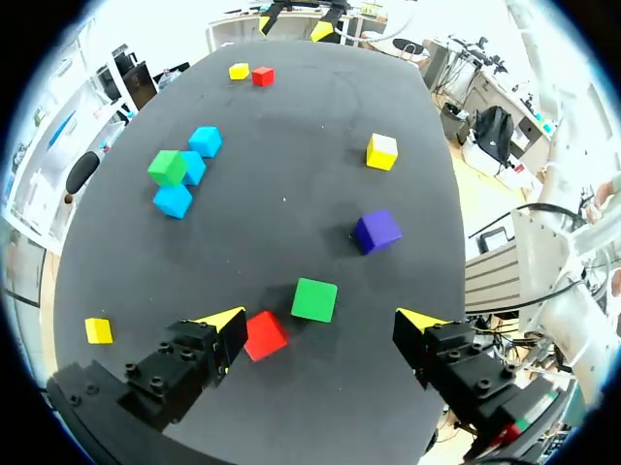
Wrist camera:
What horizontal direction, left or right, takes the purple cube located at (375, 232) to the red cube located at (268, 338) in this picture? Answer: left
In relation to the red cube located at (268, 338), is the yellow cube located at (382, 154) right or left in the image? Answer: right
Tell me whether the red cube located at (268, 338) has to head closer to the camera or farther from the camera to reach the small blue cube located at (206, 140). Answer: farther
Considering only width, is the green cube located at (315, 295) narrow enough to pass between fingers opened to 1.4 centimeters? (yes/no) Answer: no
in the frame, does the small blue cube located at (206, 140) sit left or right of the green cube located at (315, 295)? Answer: left
